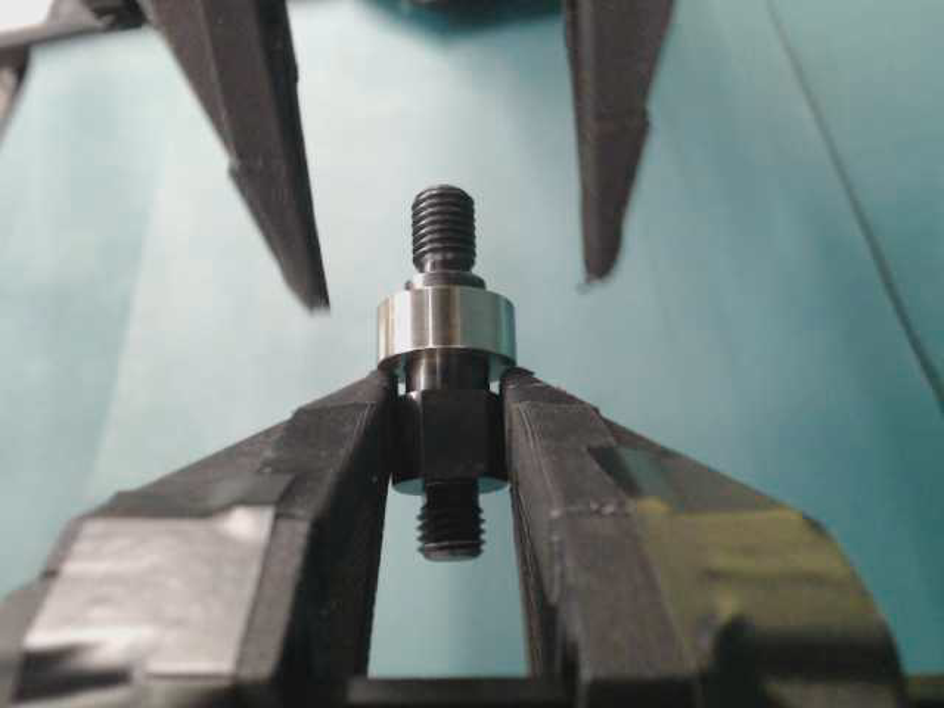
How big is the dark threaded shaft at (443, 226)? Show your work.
Real size ≈ 1.4 cm
Edges: (443, 186), (443, 269)
Size in the image = 269 − 186 = 83 px
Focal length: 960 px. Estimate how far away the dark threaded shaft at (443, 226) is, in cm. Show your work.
Depth = focal length × real size / size in the image = 960 × 1.4 / 83 = 16.2 cm
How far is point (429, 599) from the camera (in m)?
0.342
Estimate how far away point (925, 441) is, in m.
0.349
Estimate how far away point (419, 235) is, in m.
0.168
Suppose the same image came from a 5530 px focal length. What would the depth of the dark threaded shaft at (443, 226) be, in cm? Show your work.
Depth = focal length × real size / size in the image = 5530 × 1.4 / 83 = 93.3 cm
